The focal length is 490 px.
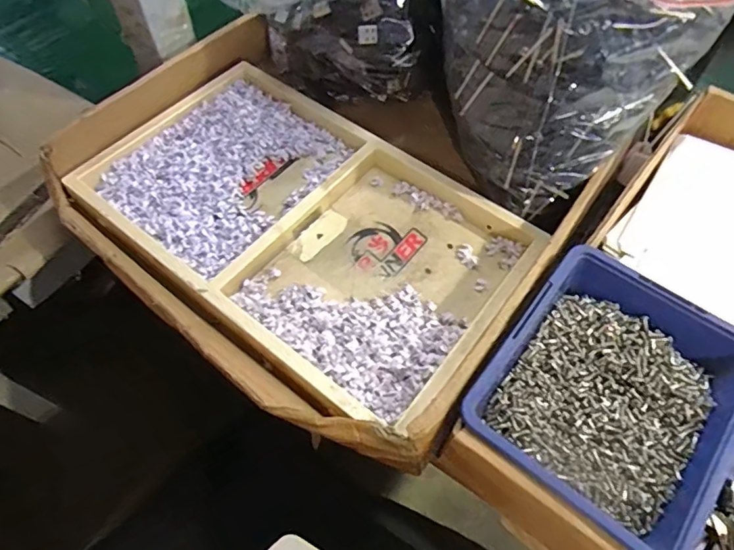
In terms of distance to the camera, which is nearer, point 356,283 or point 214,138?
point 356,283

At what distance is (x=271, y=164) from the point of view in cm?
42.2

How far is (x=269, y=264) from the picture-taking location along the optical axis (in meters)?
0.37

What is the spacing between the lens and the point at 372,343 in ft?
1.07

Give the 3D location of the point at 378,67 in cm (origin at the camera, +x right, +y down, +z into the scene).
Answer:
(0.9, -16.9, 40.0)

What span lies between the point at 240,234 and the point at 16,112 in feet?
1.02

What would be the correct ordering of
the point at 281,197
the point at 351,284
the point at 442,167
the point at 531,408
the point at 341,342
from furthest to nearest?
the point at 442,167 > the point at 281,197 > the point at 351,284 > the point at 341,342 > the point at 531,408

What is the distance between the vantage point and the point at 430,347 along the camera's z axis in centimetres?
32.5

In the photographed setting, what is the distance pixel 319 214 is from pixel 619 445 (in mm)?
257

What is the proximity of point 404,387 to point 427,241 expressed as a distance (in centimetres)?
12.2

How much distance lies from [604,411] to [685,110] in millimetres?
286

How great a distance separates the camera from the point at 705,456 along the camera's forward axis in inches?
10.10

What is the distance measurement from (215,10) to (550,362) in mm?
392

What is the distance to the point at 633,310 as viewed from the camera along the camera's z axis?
1.001ft

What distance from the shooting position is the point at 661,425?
276 mm

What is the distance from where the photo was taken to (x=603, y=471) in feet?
0.87

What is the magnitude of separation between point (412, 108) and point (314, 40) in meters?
0.11

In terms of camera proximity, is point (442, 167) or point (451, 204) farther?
point (442, 167)

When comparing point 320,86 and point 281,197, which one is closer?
point 281,197

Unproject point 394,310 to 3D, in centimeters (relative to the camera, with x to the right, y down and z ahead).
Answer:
(2.0, 2.5, 34.4)

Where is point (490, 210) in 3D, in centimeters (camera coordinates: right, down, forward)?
(9.5, -4.9, 37.6)

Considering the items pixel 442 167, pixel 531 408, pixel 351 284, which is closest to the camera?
pixel 531 408

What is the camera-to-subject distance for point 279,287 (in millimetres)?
355
